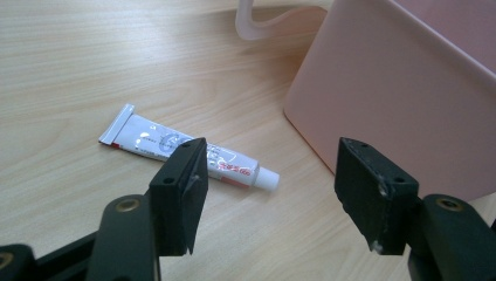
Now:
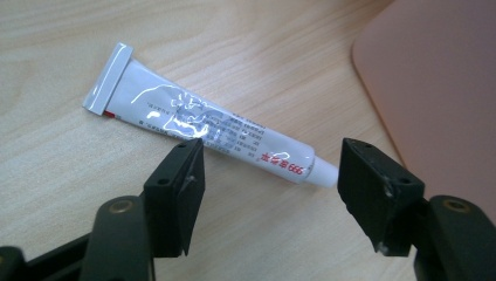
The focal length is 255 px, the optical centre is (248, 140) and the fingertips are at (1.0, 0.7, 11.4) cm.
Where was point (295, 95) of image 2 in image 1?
[246, 136]
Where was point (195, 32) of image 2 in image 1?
[176, 102]
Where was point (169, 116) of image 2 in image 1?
[156, 143]
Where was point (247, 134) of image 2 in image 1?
[210, 152]
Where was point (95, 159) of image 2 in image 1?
[101, 176]
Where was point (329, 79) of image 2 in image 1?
[270, 126]
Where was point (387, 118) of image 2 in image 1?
[316, 147]
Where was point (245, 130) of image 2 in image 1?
[208, 150]
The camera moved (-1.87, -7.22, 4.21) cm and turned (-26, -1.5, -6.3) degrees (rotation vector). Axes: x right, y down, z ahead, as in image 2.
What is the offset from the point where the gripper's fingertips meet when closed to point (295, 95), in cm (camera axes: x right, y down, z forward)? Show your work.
Match in image 1: (246, 136)
Lens distortion: small
Corrected for the turn = (246, 136) rotated by (26, 1.5, 6.3) degrees = (260, 11)
Shift in y = 11 - 95 = -84 px
Pixels from centre = 11 - 140 = -129 px
Depth = (focal length * move down - pixels from centre * move ahead) / shift = (255 * (-7.22) - (-129) * 4.21) / (-84) = (-1841.1 - (-543.09)) / (-84) = -1298.01 / (-84) = 15.5 cm
Right of the camera = (x - centre x) * depth / focal length = (295 - 248) * 15.5 / 255 = 2.9 cm
Down from the camera = (y - centre y) * depth / focal length = (95 - 140) * 15.5 / 255 = -2.7 cm
Offset = (right, down, depth) - fingertips = (2.9, -2.7, 15.5) - (1.0, 0.7, 11.4) = (1.9, -3.4, 4.1) cm
If I closed now, would that point be between the fingertips? no
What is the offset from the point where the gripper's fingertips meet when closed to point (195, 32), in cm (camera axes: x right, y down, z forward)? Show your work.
Match in image 1: (176, 102)
Lens distortion: small
Corrected for the turn = (176, 102) rotated by (26, 1.5, 6.3) degrees = (182, -44)
Shift in y = -44 - 32 = -76 px
Pixels from centre = -44 - 140 = -184 px
Depth = (focal length * move down - pixels from centre * move ahead) / shift = (255 * (-7.22) - (-184) * 4.21) / (-76) = (-1841.1 - (-774.64)) / (-76) = -1066.46 / (-76) = 14.0 cm
Right of the camera = (x - centre x) * depth / focal length = (195 - 248) * 14.0 / 255 = -2.9 cm
Down from the camera = (y - centre y) * depth / focal length = (32 - 140) * 14.0 / 255 = -5.9 cm
Offset = (right, down, depth) - fingertips = (-2.9, -5.9, 14.0) - (1.0, 0.7, 11.4) = (-3.9, -6.6, 2.6) cm
If I closed now, would that point be between the fingertips? no
